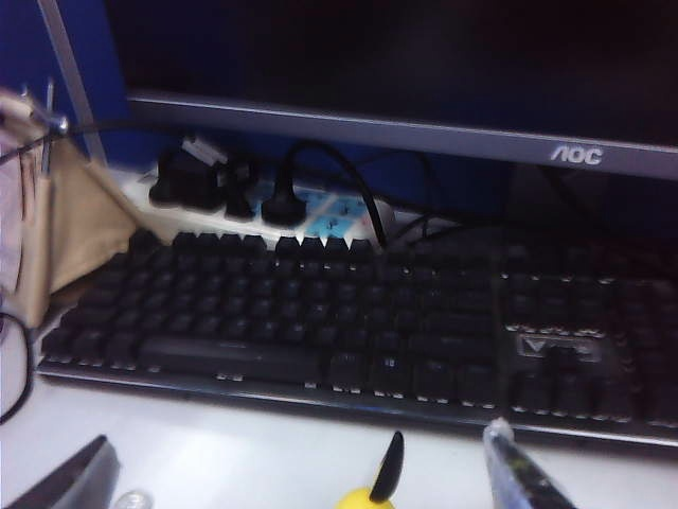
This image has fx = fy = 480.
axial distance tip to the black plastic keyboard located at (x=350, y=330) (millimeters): 154
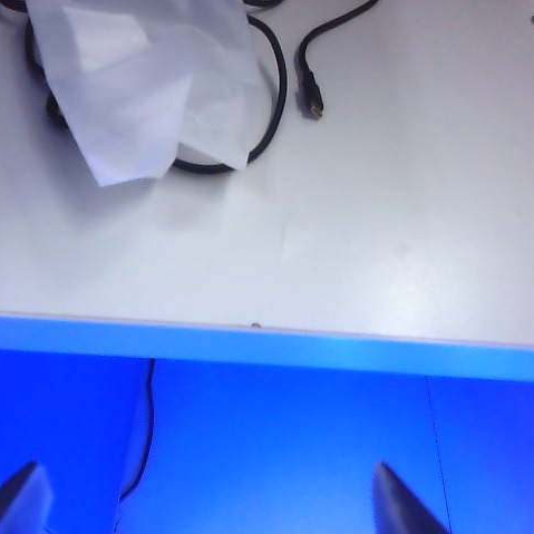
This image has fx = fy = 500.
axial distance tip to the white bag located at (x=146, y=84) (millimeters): 151
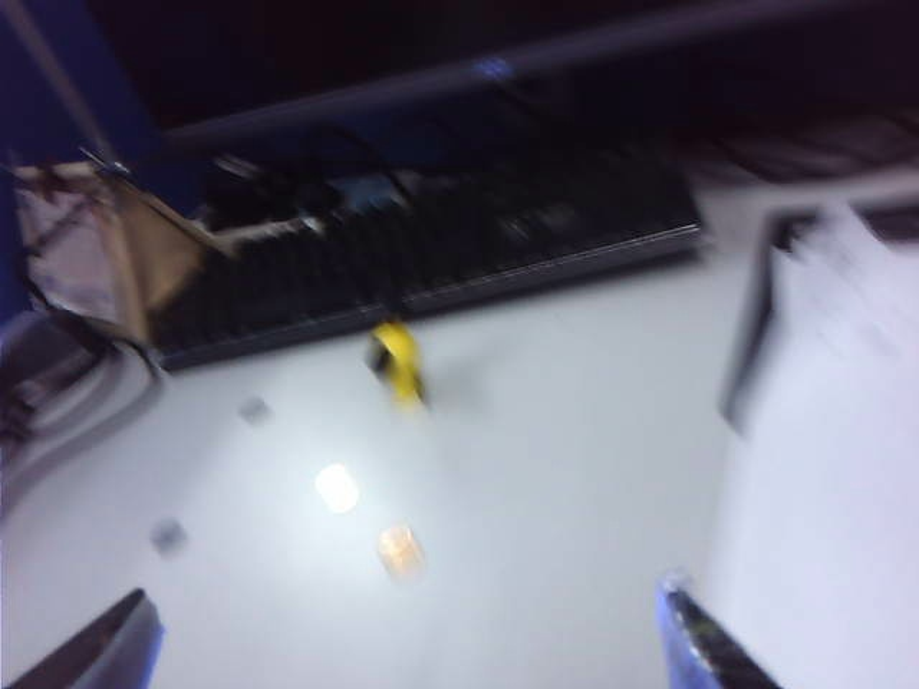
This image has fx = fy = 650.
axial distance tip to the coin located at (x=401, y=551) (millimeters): 162
